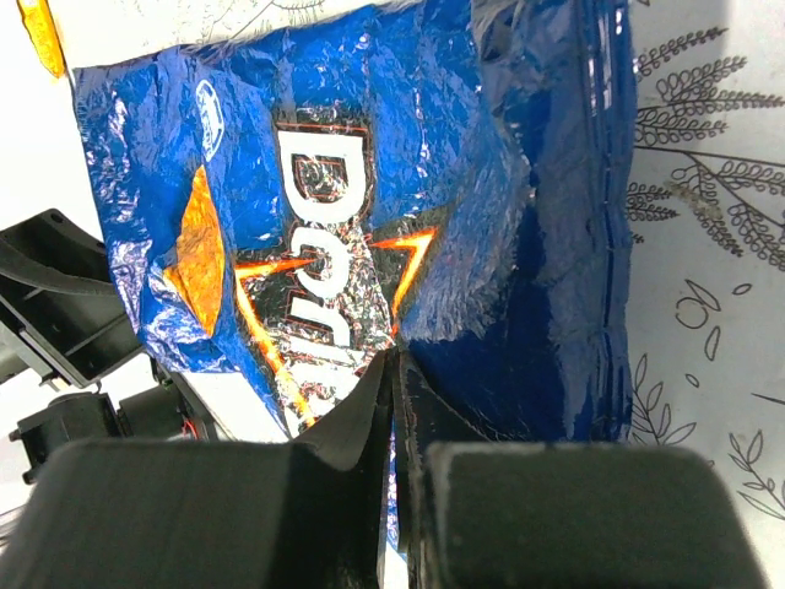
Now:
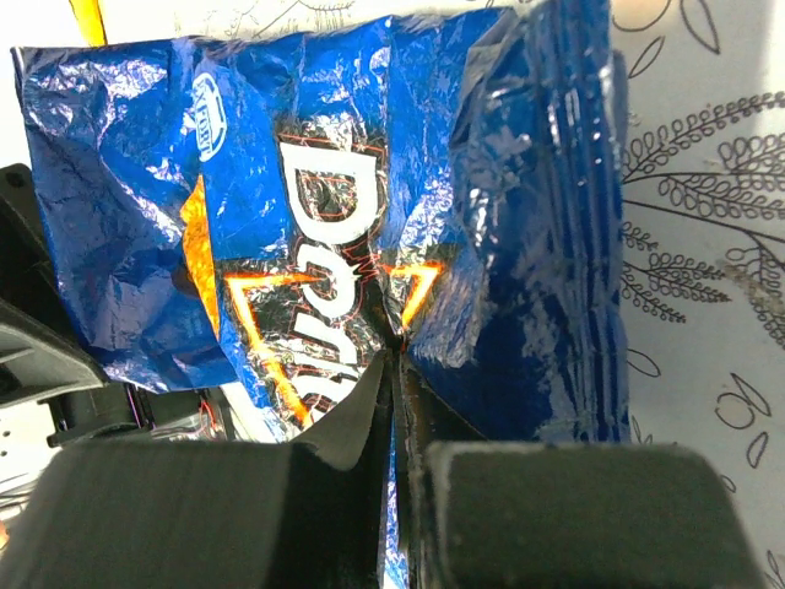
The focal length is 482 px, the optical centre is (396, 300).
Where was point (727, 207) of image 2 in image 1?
[668, 134]
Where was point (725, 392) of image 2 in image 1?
[682, 297]
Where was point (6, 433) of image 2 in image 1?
out of view
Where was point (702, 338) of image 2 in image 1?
[658, 253]
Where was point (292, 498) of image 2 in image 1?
on the gripper
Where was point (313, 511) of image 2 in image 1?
on the gripper
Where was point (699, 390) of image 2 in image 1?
[661, 301]
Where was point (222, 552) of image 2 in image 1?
on the gripper
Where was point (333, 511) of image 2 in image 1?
on the gripper
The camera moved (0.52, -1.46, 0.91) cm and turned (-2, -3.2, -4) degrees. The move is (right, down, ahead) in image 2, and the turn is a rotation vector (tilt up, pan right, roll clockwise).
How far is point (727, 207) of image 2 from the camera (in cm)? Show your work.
Same point in image 1: (668, 134)
Lens distortion: small
Corrected for the turn = (668, 134) rotated by (2, 3.2, 4) degrees = (721, 130)
Disparity in y = 130 - 207 = -77 px
Pixels from centre = 130 - 300 = -170 px
Depth = (focal length · move down - pixels from centre · move ahead) / disparity = (482 · (-1.46) - (-170) · 0.91) / (-77) = (-703.72 - (-154.7)) / (-77) = -549.02 / (-77) = 7.1 cm
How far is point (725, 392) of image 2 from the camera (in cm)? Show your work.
Same point in image 1: (682, 297)
Lens distortion: small
Corrected for the turn = (682, 297) rotated by (2, 3.2, 4) degrees = (720, 301)
Disparity in y = 301 - 392 = -91 px
Pixels from centre = 301 - 300 = 1 px
Depth = (focal length · move down - pixels from centre · move ahead) / disparity = (482 · (-1.46) - 1 · 0.91) / (-91) = (-703.72 - 0.91) / (-91) = -704.63 / (-91) = 7.7 cm
